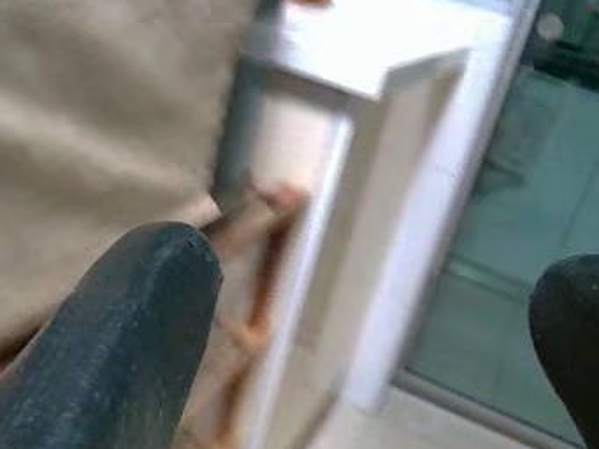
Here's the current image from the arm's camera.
> Depth to the cloth located at [7, 62], please. Round it.
32 cm
> How much distance separates the camera from pixel [173, 234]? Round it.
9 cm
> Give the depth of pixel [216, 25] relative to the camera. Round it.
46 cm
